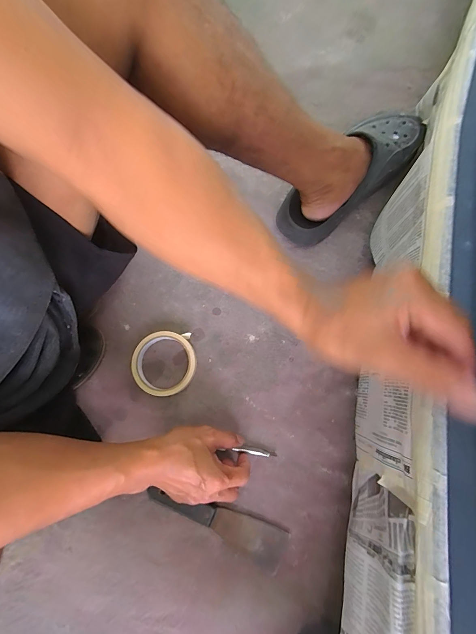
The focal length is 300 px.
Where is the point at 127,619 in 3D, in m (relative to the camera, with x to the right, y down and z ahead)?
(-0.140, 0.384, 0.378)

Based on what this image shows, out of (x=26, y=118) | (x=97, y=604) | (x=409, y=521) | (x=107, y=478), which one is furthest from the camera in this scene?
(x=97, y=604)

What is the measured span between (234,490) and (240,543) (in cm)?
7.7

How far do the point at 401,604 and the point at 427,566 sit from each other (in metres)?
0.059

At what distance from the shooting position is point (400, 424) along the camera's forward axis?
0.922 feet

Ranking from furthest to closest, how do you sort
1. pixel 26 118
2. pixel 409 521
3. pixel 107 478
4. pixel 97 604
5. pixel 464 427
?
1. pixel 97 604
2. pixel 107 478
3. pixel 409 521
4. pixel 464 427
5. pixel 26 118

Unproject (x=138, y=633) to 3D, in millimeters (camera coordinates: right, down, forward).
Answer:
(-125, 399, 375)

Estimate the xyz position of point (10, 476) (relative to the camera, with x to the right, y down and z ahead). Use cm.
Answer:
(-19.0, 13.3, 24.8)

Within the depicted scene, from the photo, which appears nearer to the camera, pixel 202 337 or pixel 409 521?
pixel 409 521

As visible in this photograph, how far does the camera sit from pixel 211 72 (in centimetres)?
29.0

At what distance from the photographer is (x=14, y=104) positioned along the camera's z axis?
170mm

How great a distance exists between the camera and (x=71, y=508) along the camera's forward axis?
0.280m

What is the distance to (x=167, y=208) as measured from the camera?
0.717 feet

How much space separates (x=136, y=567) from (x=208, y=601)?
0.101 m

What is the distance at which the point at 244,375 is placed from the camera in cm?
45.1

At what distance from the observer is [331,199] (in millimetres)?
440

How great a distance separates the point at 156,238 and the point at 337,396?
346 mm

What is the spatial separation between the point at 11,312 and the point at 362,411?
0.395 m

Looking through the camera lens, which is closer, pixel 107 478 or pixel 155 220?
pixel 155 220

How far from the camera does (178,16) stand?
0.258 m

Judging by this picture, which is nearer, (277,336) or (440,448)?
(440,448)

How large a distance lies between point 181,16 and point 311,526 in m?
0.583

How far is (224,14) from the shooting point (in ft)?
0.951
